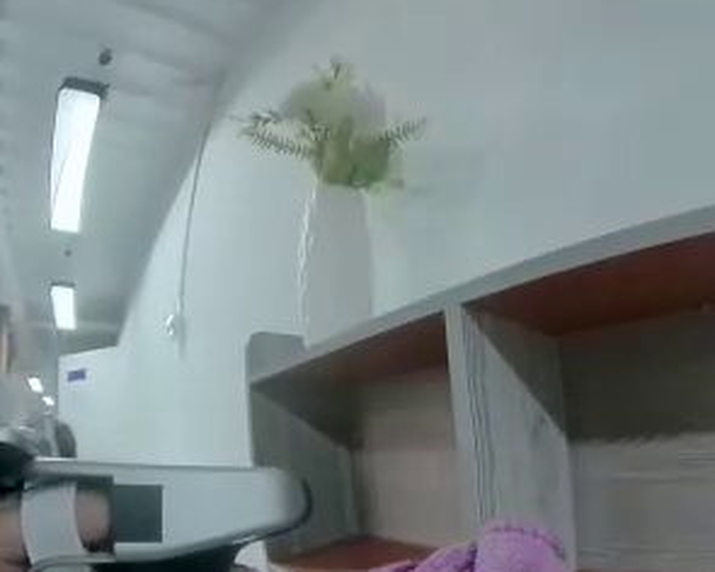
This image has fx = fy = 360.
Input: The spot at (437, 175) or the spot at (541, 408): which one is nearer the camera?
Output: The spot at (541, 408)
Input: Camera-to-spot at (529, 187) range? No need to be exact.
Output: 34cm
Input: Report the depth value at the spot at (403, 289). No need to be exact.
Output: 45cm
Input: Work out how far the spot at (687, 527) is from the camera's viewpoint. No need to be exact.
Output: 14cm
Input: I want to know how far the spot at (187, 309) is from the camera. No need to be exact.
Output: 130cm
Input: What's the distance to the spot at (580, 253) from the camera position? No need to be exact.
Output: 15cm
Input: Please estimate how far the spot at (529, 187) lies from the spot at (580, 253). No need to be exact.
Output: 21cm
